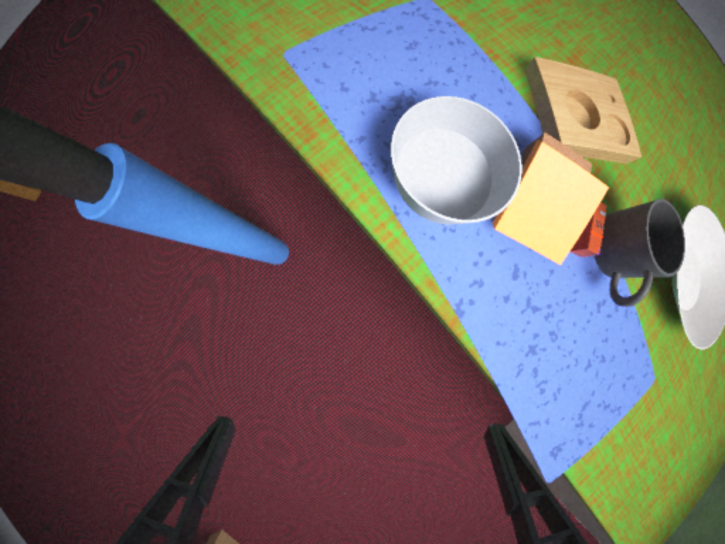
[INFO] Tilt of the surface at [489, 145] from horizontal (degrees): 81 degrees
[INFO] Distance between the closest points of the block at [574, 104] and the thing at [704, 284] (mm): 96 mm
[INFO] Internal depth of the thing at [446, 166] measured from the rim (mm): 47 mm
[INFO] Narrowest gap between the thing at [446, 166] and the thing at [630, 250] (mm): 127 mm
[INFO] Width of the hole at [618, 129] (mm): 42 mm
